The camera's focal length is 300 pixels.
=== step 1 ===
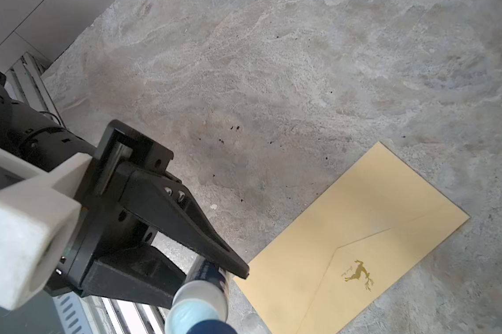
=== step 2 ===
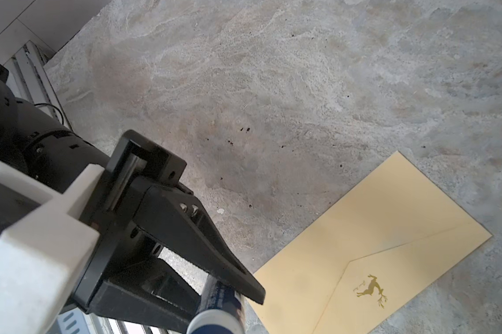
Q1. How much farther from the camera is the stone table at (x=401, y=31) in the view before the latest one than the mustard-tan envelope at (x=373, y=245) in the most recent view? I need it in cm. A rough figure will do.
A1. 5 cm

